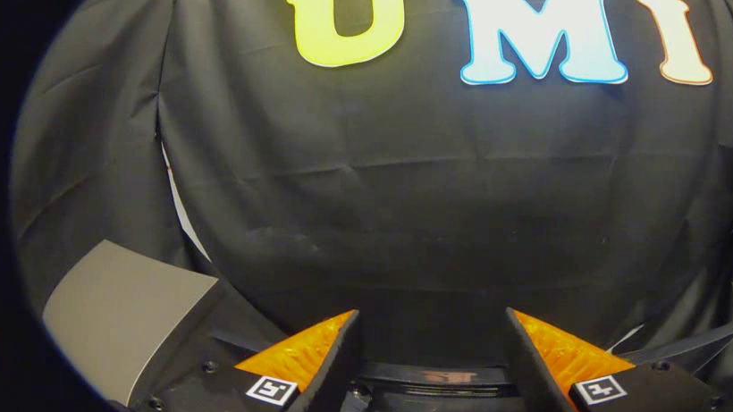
the surface at (363, 272) or the surface at (249, 365) nearer to camera
Answer: surface at (249, 365)
Find the distance between the surface at (596, 73) and the camera. Give it in centimetres. Number only.
Answer: 38.2
I'd like the distance from the camera to the surface at (544, 228). Give it in centimetres. Number only.
Answer: 56.5
Determine whether the surface at (646, 126) is positioned farther from the camera than the surface at (301, 248).
Answer: No
What's the depth of the surface at (281, 6) in this frame? Give it in centimetres. Number only.
Answer: 56.7
